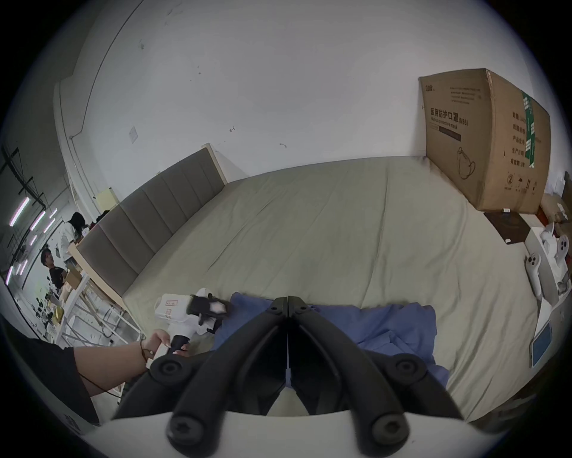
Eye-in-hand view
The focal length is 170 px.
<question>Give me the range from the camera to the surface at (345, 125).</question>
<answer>84.3 centimeters</answer>
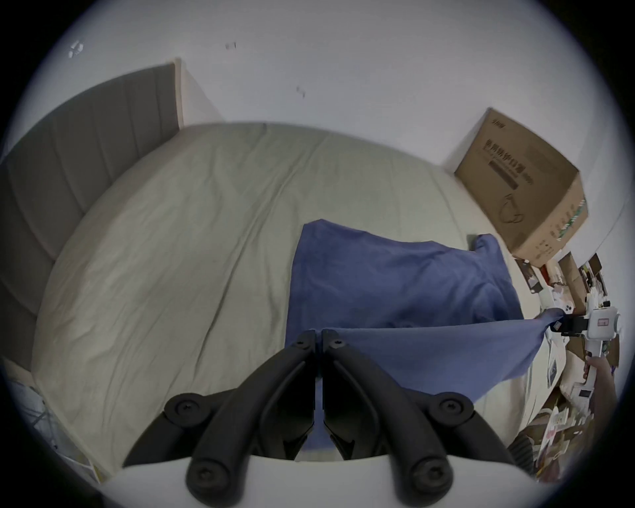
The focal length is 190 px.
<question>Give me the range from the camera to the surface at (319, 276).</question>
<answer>26.8 centimeters</answer>
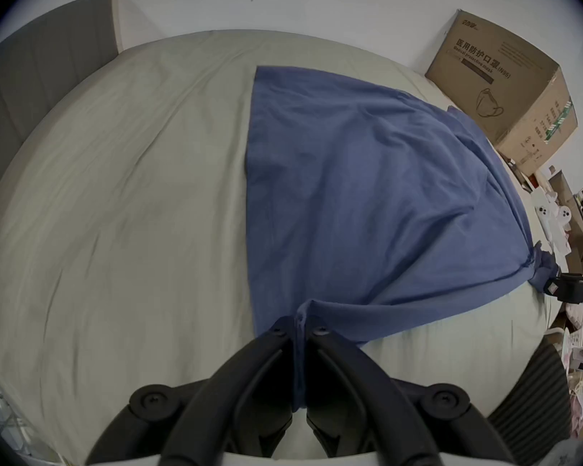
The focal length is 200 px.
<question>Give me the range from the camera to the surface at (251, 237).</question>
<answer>14.6 centimeters</answer>
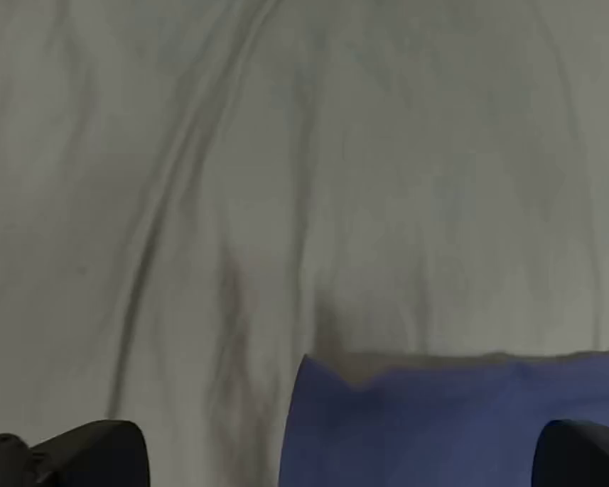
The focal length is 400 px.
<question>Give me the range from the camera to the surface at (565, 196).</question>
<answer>23.7 centimeters</answer>
